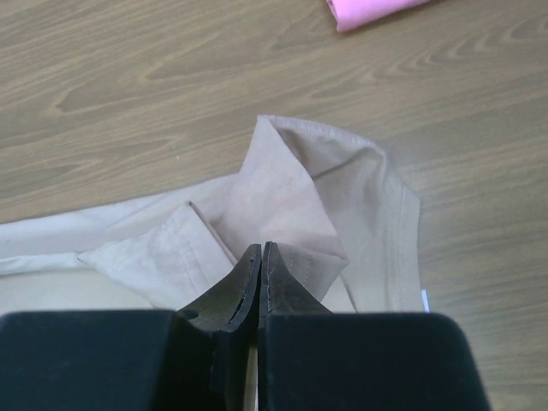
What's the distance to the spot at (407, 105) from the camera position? Approximately 29.5 centimeters
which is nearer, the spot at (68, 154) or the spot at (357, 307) The spot at (357, 307)
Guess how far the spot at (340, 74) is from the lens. Approximately 30.8 centimeters
